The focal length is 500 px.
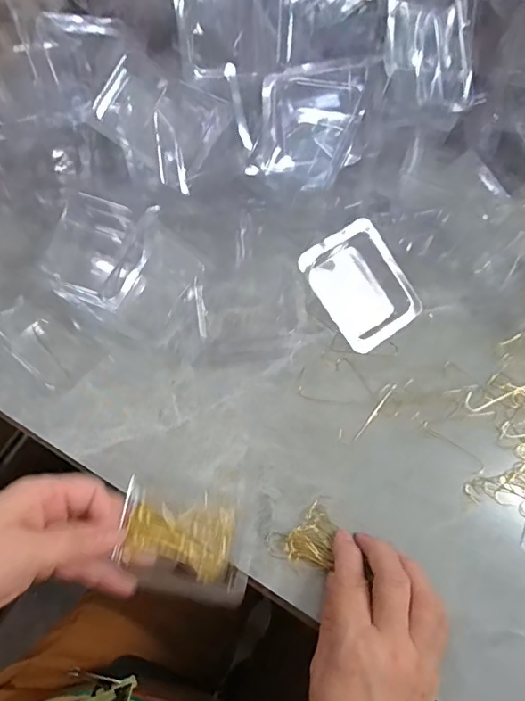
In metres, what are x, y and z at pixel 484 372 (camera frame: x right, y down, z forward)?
(0.182, 0.019, 0.415)

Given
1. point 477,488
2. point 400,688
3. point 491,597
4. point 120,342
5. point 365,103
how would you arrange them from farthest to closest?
point 365,103
point 120,342
point 477,488
point 491,597
point 400,688

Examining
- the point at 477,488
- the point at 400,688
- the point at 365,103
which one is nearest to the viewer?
the point at 400,688

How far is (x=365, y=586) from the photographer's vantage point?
30.1 cm

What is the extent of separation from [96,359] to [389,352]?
9.55 inches

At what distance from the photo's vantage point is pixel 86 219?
0.444 metres

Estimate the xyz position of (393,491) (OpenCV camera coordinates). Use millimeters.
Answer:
(98, 107, 369)

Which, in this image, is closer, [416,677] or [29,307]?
[416,677]

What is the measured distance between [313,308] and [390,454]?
0.138 metres

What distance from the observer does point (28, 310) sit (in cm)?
42.1

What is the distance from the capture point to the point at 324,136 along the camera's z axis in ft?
1.504

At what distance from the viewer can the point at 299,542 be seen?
33.8 centimetres

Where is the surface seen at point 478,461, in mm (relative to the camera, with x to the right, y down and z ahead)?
(164, 86, 379)

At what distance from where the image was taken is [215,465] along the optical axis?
366 mm

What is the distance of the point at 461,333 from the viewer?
435mm

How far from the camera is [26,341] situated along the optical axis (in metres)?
0.412

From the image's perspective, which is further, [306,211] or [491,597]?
[306,211]

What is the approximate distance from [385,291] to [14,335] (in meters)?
0.313

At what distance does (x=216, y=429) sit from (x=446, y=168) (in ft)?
1.021

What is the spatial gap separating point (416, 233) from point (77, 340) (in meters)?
0.315

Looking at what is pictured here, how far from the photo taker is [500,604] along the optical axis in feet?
1.079

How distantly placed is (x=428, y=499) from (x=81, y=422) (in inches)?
10.67

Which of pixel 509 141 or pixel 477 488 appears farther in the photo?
pixel 509 141
